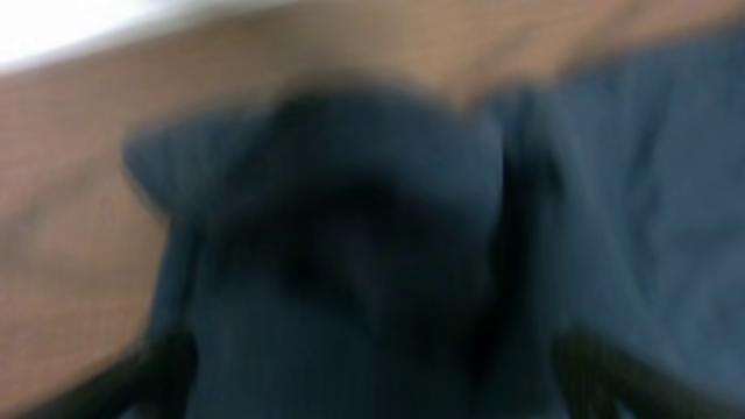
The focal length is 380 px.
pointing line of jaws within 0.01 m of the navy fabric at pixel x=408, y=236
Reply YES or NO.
NO

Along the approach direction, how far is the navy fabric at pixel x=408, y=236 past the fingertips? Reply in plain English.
The fingertips would come level with the navy fabric at pixel x=408, y=236 after a forward move of 8.1 cm.

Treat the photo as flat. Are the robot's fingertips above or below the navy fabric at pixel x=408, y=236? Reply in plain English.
The robot's fingertips appear below the navy fabric at pixel x=408, y=236 in the photo.

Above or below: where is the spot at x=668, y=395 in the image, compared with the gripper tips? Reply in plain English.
In the image, the spot at x=668, y=395 is below the gripper tips.

